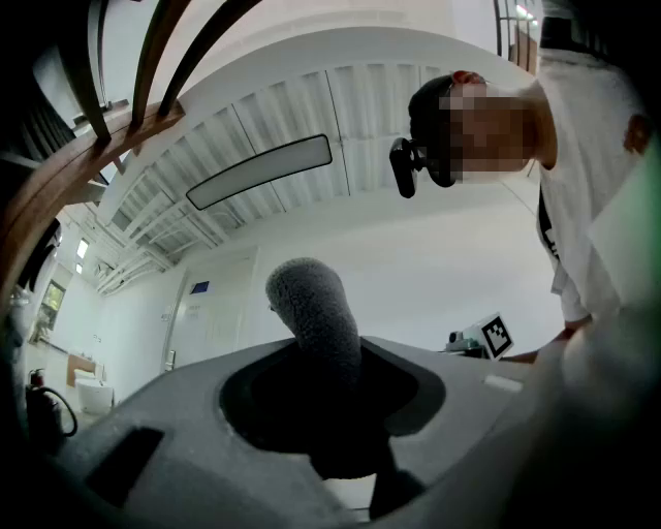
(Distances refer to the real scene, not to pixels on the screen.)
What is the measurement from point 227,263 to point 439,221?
2078 millimetres

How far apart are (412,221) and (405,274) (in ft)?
1.784

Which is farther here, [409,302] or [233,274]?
[233,274]

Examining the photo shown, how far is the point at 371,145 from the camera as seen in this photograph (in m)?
1.219

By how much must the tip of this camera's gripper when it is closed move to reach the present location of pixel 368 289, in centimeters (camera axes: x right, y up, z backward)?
(23.4, -12.8, -89.1)

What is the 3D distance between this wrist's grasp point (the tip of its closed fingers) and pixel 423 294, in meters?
0.990

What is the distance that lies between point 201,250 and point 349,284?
1.994m

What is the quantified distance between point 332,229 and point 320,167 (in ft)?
2.107

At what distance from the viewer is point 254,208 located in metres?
1.644

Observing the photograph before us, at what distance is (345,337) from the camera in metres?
0.090

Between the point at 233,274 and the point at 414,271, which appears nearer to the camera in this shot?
the point at 414,271

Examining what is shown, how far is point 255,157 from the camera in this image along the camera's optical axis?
35.14 inches

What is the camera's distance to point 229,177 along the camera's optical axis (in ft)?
3.167

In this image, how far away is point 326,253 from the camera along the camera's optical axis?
4.073 feet

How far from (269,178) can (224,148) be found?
2.110ft

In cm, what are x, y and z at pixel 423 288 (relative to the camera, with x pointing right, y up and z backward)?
(60.0, -17.3, -91.8)

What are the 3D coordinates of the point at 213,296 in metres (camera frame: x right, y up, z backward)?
(-1.118, -0.320, -1.250)

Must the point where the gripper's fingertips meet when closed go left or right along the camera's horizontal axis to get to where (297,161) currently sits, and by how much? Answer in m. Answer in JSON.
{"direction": "left", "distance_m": 0.242}

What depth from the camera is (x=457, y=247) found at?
3.348 ft

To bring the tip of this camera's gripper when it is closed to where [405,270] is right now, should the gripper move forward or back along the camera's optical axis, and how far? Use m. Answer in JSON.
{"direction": "forward", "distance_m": 0.910}

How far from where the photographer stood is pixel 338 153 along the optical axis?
1.277 meters

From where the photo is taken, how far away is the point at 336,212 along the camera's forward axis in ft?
4.949

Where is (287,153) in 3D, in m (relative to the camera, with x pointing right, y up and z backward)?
(-0.297, 0.738, -0.908)

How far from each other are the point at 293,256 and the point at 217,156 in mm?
1221

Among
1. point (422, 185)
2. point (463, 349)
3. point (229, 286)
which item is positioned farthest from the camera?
point (422, 185)

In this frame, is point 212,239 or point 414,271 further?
point 212,239

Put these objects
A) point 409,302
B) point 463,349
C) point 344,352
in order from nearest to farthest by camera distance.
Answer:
point 344,352, point 463,349, point 409,302
